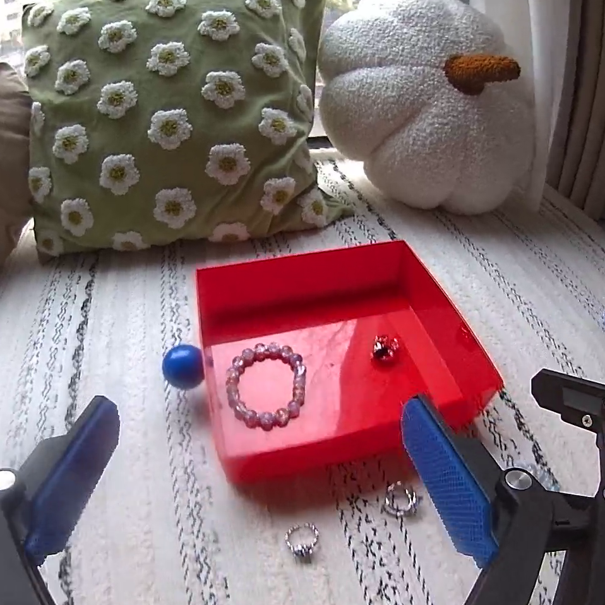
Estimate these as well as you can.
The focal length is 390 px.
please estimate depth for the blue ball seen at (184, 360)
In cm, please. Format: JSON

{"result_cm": 27.5}

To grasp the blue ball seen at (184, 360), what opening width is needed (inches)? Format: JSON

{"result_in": 1.2}

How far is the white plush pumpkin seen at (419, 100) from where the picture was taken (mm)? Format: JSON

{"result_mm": 398}

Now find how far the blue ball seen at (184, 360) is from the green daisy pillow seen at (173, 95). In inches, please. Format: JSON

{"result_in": 11.2}

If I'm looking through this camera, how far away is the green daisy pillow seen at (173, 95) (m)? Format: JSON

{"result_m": 0.376}

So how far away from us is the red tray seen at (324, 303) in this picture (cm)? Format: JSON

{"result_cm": 37.2}

